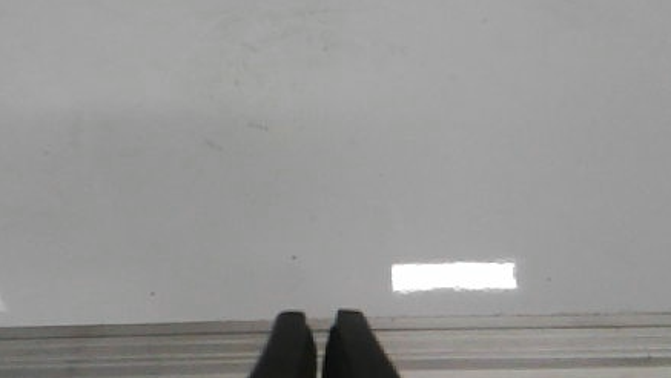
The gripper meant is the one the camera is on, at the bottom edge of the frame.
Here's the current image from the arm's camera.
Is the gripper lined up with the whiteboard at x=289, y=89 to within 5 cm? yes
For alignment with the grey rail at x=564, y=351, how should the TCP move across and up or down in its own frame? You'd move 5.9 cm right and 3.5 cm down.
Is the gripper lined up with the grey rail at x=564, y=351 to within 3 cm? no
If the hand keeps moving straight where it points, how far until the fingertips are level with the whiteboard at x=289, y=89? 8.3 cm along the approach axis.
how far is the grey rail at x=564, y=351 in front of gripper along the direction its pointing 5.3 cm more.
